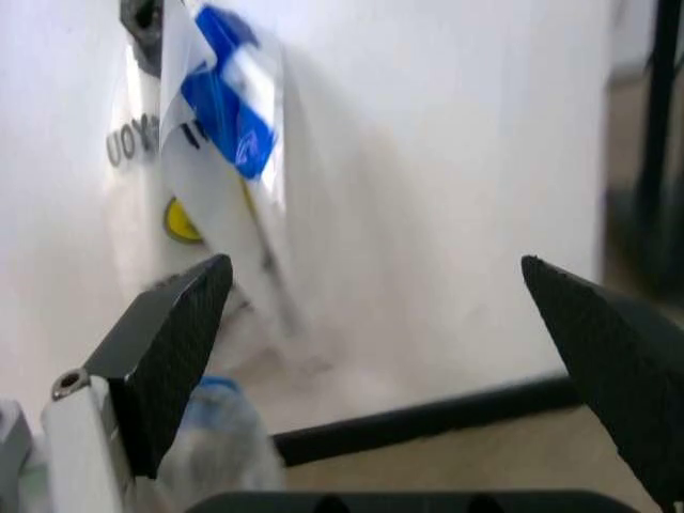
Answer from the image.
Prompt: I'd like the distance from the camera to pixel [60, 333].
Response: 54 cm.

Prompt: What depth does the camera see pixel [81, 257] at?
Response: 50 cm.

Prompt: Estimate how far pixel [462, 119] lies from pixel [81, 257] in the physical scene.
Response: 55 cm.

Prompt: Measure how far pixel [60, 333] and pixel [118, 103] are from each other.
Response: 31 cm.

